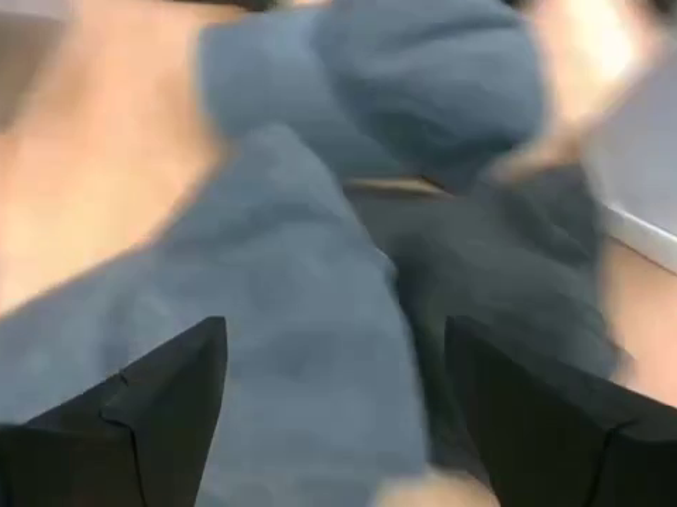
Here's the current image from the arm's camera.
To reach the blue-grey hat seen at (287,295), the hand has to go left.
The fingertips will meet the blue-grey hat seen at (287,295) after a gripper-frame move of 1.2 cm left, 2.6 cm down and 7.7 cm forward.
